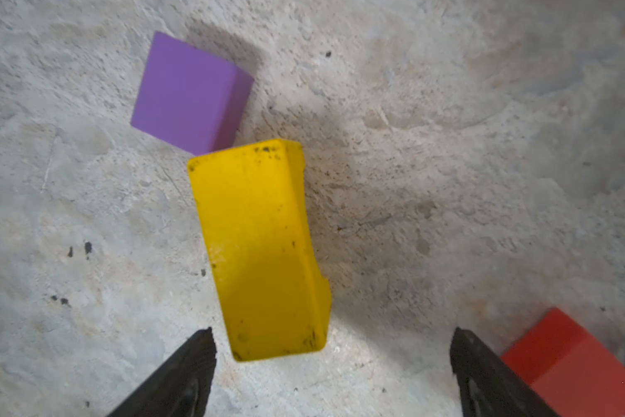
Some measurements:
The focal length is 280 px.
Q: In this photo, which edge of the red cube located at (572, 363) faces toward the purple cube located at (191, 93): left or right?
A: Left
Q: With pixel rows counted downward from the top edge, which has the smaller row number, the red cube located at (572, 363) or the purple cube located at (191, 93)?
A: The purple cube
Q: If this photo were rotated a quarter turn clockwise, which part would the red cube located at (572, 363) end up in, bottom or top?
A: Bottom
